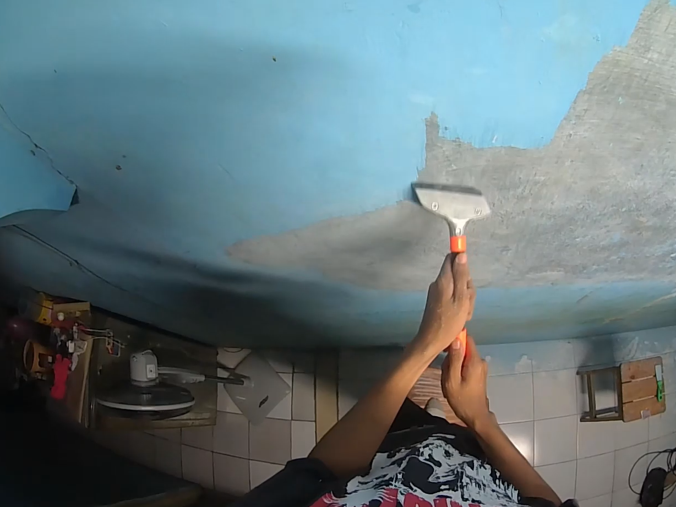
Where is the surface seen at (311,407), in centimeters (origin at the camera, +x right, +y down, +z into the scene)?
(-17.3, 89.9, 184.8)

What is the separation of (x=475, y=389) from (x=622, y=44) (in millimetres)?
473

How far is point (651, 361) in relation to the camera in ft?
3.459

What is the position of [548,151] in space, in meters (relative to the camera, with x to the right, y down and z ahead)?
(0.251, -0.131, 0.343)

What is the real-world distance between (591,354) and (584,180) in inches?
70.36

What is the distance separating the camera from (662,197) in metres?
0.360

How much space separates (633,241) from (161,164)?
0.873m

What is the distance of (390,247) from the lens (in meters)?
0.643

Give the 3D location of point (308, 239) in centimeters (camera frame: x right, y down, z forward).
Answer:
(-5.5, -2.5, 62.8)

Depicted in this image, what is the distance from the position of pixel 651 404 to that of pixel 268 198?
179.6cm

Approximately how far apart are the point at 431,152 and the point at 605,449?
2149 millimetres

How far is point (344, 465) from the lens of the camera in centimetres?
40.4

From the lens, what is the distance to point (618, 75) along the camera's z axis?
21.2 centimetres

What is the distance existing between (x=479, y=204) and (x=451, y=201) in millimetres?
41

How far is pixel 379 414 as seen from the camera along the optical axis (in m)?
0.411

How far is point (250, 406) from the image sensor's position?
6.135 feet

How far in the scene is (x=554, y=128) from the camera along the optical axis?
0.306m

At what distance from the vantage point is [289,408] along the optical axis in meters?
1.843
